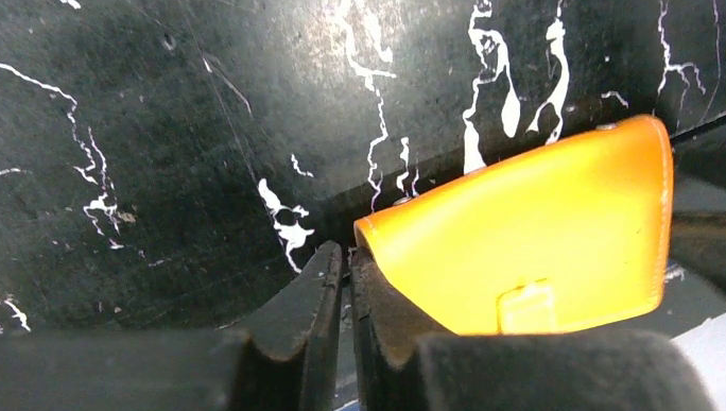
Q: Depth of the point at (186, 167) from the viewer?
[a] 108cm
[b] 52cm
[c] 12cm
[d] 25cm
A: c
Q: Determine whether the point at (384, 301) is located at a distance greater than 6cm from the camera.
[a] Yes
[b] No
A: a
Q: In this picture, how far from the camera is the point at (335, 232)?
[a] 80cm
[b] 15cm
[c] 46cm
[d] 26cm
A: b
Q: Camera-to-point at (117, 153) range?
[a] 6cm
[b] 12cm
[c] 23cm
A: b
